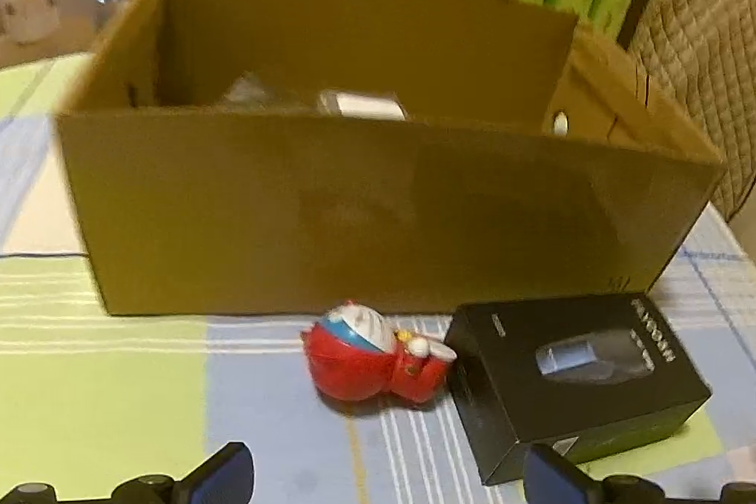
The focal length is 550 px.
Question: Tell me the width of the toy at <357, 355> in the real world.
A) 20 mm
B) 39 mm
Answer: B

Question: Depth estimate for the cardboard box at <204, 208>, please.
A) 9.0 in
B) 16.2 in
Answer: A

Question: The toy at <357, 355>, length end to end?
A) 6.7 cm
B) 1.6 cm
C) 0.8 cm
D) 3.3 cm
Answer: A

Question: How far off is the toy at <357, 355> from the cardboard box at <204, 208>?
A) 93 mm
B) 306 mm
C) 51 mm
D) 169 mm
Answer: A

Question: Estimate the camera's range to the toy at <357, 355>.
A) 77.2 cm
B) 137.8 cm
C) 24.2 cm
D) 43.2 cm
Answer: C

